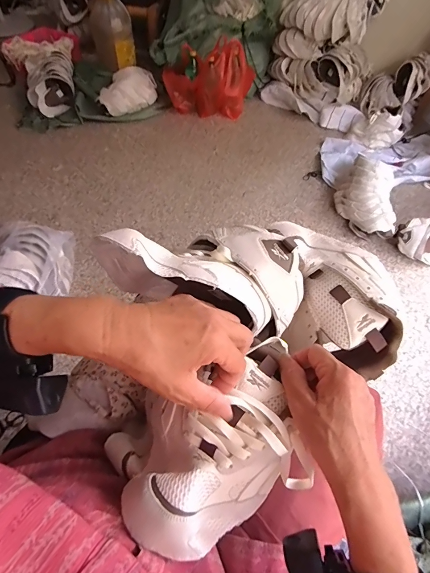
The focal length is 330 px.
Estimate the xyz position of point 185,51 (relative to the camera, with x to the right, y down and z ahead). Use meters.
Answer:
(-0.130, -1.032, 1.442)

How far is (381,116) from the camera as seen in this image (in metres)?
1.43

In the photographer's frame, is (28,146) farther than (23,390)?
Yes

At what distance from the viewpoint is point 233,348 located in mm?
269

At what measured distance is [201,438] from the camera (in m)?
0.29

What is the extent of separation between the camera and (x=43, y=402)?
0.25 m

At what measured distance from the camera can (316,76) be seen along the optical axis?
163.7cm

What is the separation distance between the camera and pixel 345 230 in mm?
1207

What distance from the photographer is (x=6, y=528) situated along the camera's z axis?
20.8 cm

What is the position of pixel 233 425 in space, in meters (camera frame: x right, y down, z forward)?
(0.017, 0.124, 0.292)

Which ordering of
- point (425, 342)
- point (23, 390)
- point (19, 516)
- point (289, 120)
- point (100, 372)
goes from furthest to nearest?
point (289, 120) > point (425, 342) > point (100, 372) > point (23, 390) > point (19, 516)

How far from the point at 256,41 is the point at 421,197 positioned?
3.518 ft

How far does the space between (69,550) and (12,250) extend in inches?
31.05

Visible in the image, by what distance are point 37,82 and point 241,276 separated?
1593mm

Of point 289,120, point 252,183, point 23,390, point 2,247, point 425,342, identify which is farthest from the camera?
point 289,120

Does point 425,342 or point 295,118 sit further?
point 295,118

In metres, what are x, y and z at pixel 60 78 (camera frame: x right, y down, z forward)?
(-0.682, -0.918, 1.453)

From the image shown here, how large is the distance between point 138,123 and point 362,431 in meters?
1.60

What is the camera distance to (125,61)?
1.61 meters

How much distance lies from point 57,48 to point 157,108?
0.56 meters

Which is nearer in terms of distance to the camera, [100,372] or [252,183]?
[100,372]

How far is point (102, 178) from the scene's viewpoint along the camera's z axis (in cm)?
129.9

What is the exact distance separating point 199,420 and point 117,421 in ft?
0.47
